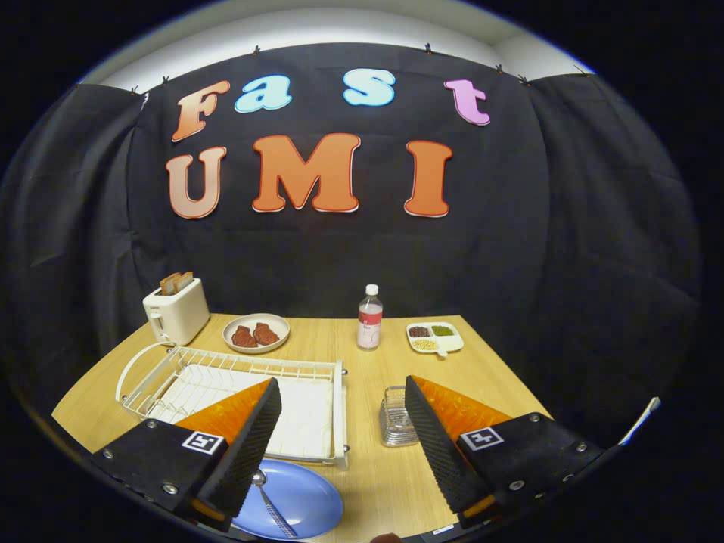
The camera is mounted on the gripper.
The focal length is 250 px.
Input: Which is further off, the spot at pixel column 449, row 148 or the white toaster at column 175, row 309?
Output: the spot at pixel column 449, row 148
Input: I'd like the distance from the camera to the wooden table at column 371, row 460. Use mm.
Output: roughly 272 mm
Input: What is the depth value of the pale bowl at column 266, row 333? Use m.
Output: roughly 0.636 m
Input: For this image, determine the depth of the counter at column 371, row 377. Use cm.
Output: roughly 50.1 cm
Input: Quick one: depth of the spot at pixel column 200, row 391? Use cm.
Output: roughly 37.6 cm
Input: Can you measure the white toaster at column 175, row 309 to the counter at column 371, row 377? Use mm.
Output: roughly 520 mm
